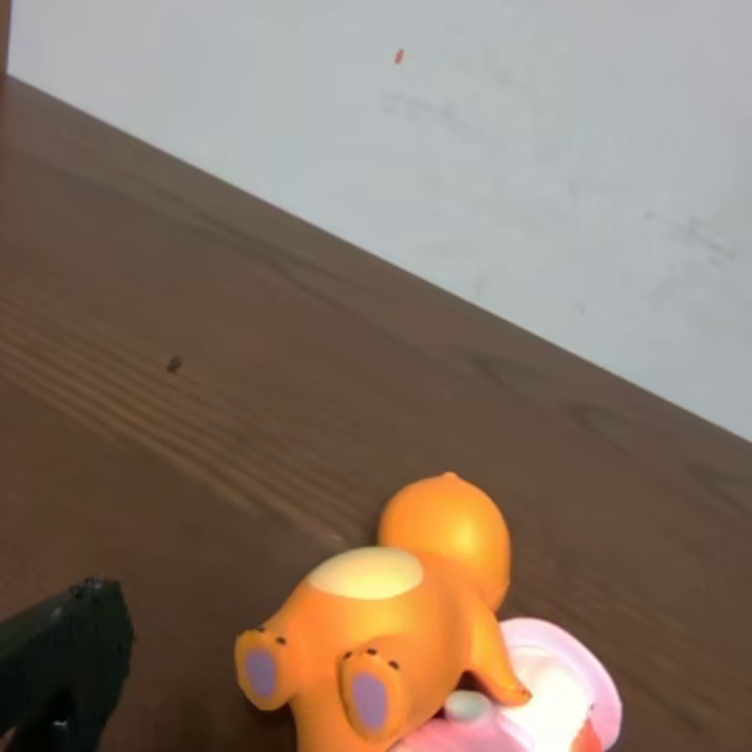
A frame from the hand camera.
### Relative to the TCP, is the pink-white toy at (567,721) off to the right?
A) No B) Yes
B

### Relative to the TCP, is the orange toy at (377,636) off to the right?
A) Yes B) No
B

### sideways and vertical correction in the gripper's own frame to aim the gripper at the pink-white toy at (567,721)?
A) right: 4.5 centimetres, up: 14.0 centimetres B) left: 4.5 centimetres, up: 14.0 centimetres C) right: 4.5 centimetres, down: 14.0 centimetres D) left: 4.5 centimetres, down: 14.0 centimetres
C

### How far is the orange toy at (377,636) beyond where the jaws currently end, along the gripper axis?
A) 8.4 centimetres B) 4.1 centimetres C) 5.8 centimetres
A

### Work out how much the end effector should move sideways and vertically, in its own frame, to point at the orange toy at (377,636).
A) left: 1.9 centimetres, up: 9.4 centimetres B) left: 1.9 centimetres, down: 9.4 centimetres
B

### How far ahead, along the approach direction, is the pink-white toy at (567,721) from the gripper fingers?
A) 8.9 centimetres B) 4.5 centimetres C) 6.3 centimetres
A

